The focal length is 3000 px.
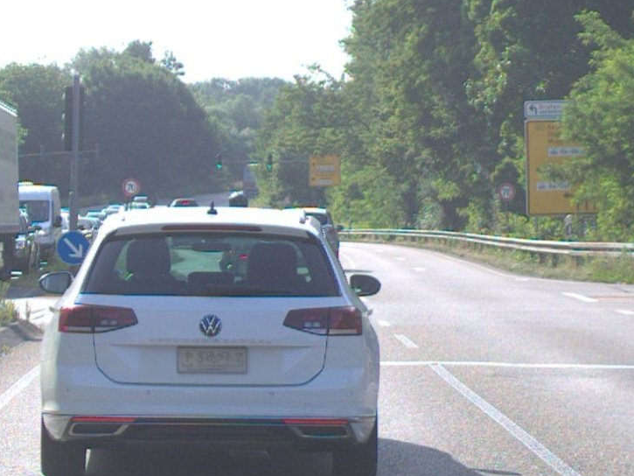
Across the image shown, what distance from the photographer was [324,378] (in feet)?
47.3

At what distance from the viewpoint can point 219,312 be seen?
14.4m

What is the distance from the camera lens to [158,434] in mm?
14056

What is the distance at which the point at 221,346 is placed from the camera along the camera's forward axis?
1435 centimetres

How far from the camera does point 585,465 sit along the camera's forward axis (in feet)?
56.6

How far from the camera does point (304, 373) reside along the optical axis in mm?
14425

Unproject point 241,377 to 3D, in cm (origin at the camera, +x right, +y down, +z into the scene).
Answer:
(-36, 67, 1444)

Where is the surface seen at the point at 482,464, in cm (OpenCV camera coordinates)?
(96, 130, 1734)

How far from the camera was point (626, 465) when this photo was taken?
1727cm

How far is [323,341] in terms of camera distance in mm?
14403

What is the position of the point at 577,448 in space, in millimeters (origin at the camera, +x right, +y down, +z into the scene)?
(1607, 1289, 18522)

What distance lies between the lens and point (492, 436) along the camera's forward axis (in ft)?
63.1
